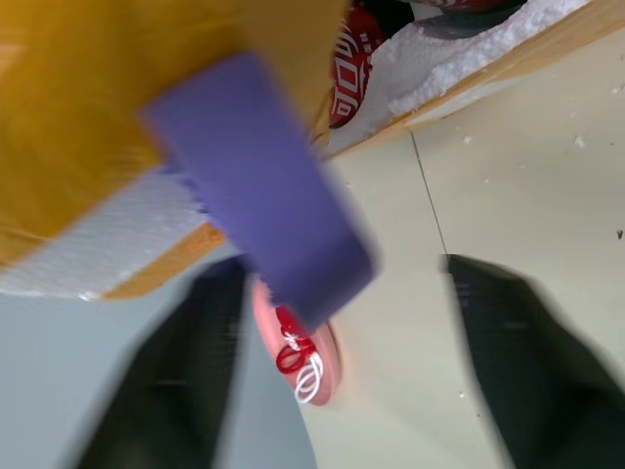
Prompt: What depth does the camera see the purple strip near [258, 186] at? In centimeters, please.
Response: approx. 7.0 cm

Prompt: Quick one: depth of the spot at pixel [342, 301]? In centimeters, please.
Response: approx. 8.3 cm

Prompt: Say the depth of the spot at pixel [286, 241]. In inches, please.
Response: approx. 2.9 in

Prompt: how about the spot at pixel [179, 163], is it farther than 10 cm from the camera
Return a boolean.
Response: false

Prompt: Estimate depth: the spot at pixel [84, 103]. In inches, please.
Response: approx. 2.6 in

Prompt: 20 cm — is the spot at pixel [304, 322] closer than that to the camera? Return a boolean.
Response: true

